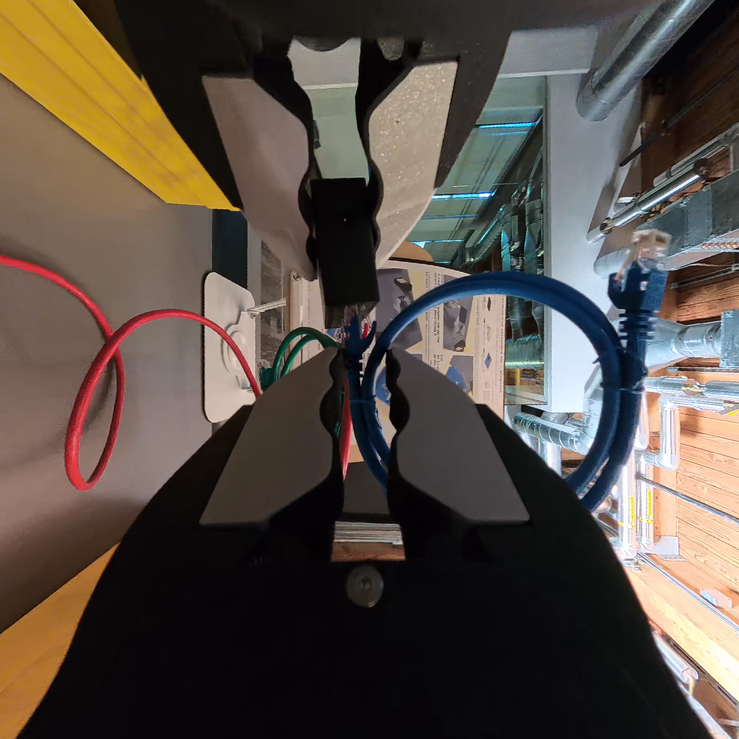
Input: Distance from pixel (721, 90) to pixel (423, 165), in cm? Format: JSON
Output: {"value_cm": 389}
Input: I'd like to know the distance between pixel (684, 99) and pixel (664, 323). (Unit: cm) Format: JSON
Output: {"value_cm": 198}
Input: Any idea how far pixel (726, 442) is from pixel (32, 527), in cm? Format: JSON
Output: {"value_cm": 355}
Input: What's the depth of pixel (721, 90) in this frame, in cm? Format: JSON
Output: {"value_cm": 228}
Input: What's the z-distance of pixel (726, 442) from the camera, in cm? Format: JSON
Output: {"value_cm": 228}
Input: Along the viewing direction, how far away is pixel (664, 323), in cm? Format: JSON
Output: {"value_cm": 216}
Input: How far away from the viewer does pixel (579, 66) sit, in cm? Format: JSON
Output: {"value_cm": 254}
